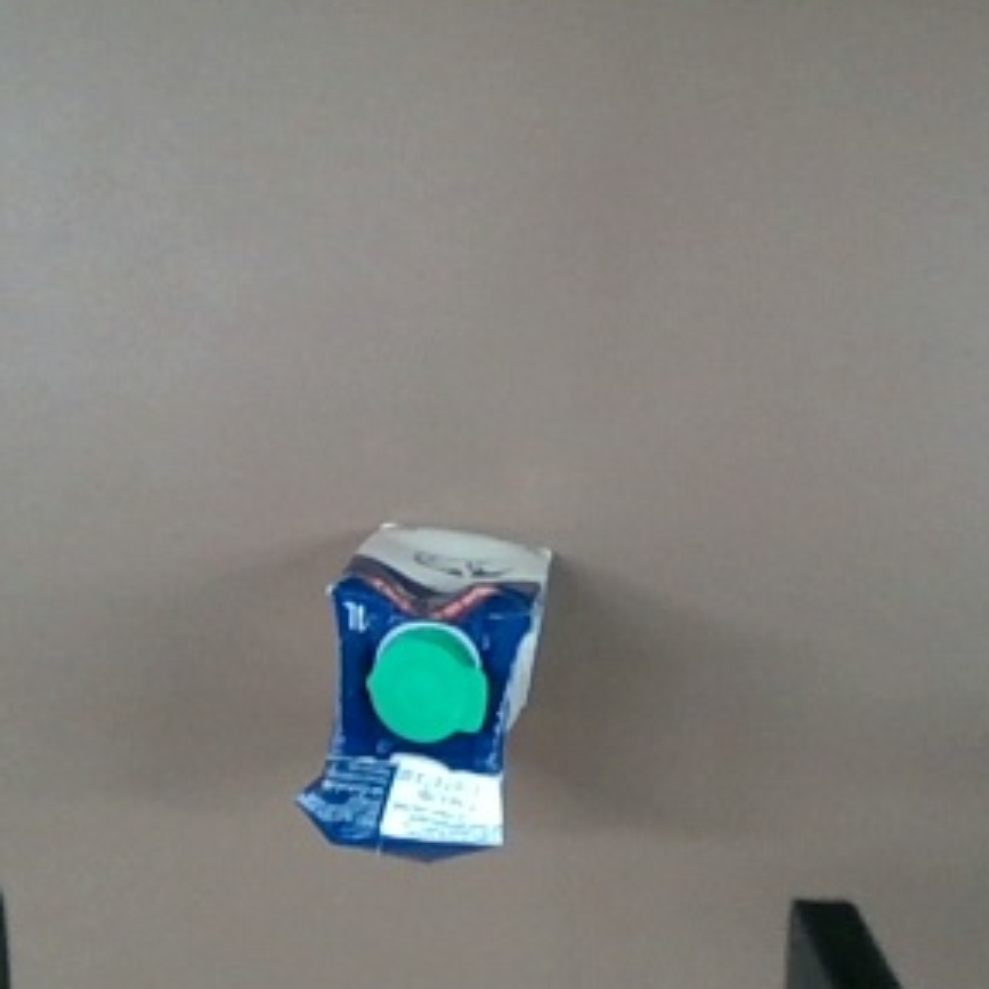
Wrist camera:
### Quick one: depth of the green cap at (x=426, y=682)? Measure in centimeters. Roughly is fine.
Around 39 cm

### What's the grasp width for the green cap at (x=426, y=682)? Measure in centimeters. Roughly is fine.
Around 3 cm

